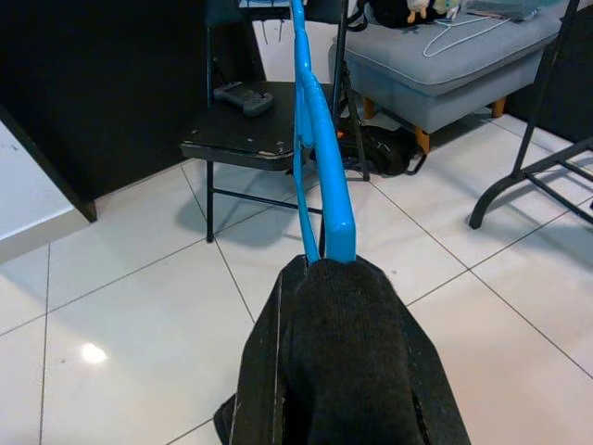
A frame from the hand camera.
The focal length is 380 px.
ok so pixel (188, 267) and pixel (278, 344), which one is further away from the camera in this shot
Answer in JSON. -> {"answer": "pixel (188, 267)"}
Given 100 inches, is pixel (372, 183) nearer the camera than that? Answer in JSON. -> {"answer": true}
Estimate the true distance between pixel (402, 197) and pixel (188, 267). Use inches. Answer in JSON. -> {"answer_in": 28.0}
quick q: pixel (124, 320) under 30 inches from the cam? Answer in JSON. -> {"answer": false}
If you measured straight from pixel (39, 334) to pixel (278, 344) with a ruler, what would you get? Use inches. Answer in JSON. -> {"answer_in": 50.9}
